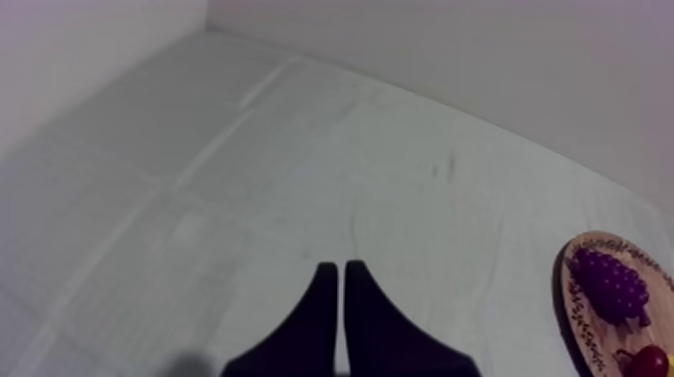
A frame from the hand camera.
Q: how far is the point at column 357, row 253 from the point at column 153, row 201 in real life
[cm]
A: about 21.0 cm
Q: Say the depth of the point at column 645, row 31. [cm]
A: about 45.9 cm
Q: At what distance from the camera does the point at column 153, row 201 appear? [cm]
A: about 35.9 cm
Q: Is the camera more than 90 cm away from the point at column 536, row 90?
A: no
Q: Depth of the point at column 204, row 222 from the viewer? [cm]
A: about 35.6 cm
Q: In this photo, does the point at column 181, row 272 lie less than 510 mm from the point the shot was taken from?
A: yes
